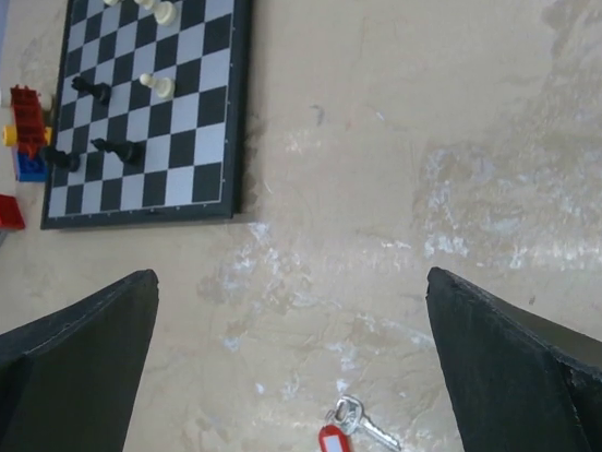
Depth reading at the surface at (x=448, y=24) (mm)?
=> 338 mm
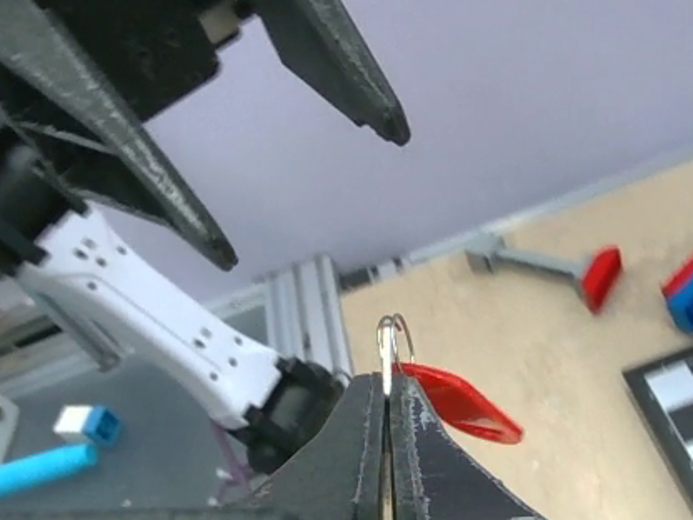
Depth reading at the surface at (x=665, y=324) (mm)?
=> 653 mm
